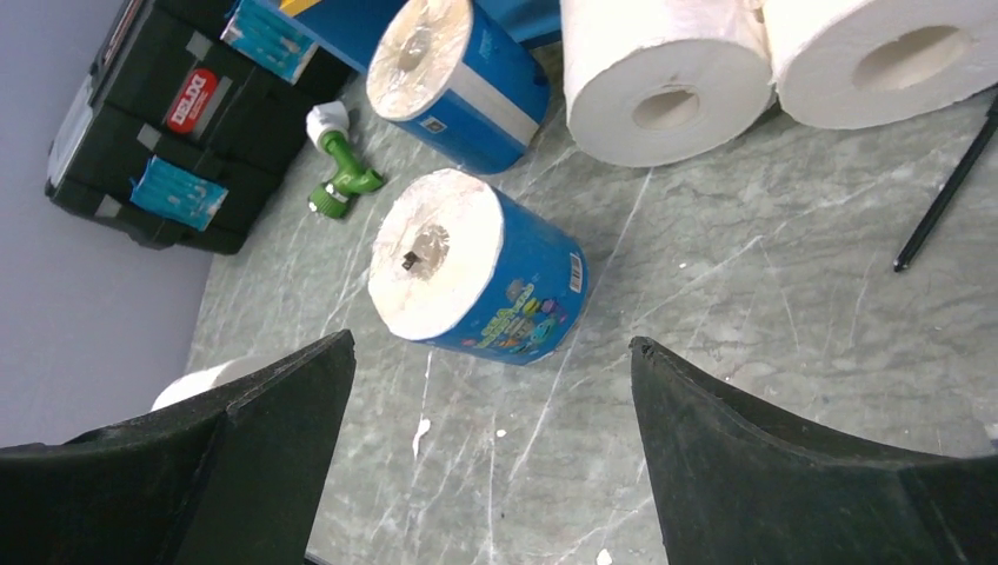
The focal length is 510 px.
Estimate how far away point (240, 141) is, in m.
0.607
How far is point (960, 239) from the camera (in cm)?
23.7
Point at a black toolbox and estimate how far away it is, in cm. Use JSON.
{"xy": [178, 100], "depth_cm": 55.8}
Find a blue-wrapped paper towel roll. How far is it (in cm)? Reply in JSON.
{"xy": [479, 271], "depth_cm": 28.0}
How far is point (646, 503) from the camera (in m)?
0.294
